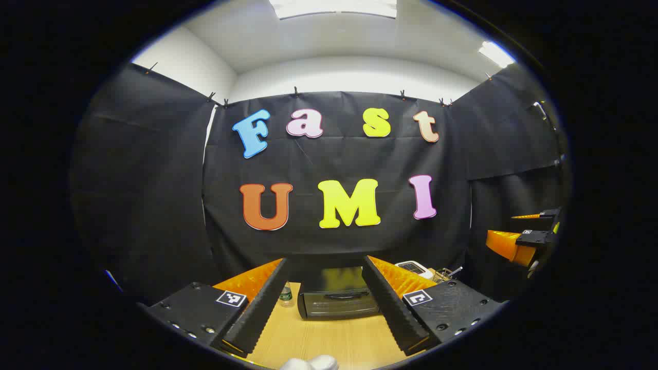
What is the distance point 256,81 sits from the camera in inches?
42.21

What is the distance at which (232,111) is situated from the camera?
892 mm

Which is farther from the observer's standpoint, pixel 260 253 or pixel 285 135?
pixel 285 135

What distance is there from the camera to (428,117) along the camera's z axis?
84.0 cm

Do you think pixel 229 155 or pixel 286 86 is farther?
pixel 286 86

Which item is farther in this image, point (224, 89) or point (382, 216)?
point (224, 89)

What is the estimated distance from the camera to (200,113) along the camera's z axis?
0.690 m

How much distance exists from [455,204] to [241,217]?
1236mm

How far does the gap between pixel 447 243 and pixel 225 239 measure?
4.343ft

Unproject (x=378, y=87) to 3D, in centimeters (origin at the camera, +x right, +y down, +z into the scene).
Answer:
(39.0, -88.0, 97.7)

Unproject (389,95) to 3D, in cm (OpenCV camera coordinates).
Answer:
(45.1, -75.9, 92.9)

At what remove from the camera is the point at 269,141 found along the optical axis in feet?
2.945

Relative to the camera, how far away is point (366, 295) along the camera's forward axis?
1.234ft

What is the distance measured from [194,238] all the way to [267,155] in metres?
0.695

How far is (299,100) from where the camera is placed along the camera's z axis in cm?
93.2

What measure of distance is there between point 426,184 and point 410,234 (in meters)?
0.336

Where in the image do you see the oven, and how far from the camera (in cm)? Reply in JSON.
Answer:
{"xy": [339, 297], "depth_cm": 37.5}

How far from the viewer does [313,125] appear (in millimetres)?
919
